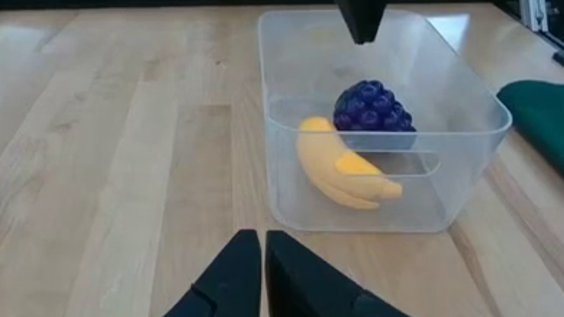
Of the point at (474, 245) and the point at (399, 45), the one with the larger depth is the point at (399, 45).
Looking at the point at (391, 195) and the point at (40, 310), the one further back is the point at (391, 195).
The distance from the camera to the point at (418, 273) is 28.4cm.
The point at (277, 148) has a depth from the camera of 26.6cm.
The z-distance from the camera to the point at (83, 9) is 62.8cm.
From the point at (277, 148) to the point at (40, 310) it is 16.0cm.
